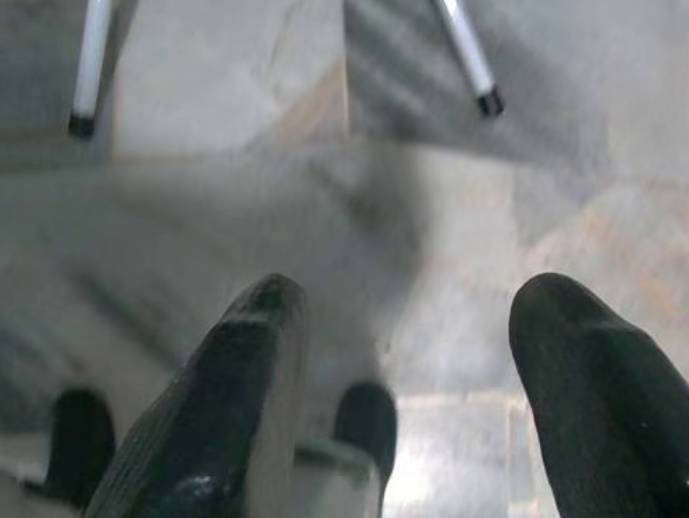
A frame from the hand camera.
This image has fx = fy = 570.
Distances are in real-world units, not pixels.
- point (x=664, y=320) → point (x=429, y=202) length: 306 millimetres
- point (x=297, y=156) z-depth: 693 millimetres
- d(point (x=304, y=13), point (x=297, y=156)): 191 millimetres
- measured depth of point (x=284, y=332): 78 millimetres
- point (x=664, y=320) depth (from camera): 637 millimetres
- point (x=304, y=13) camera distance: 726 millimetres
